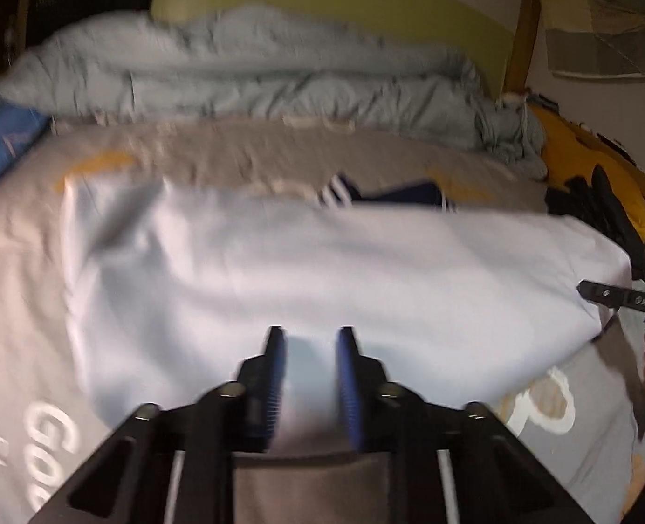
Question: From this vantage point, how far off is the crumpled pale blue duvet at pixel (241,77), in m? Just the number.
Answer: 0.473

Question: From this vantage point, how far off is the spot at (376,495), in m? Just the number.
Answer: 0.108

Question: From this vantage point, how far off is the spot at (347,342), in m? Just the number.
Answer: 0.106

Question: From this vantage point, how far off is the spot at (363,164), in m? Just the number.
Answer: 0.433

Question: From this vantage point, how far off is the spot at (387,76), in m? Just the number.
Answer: 0.575

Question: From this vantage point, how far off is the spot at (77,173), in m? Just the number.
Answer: 0.285

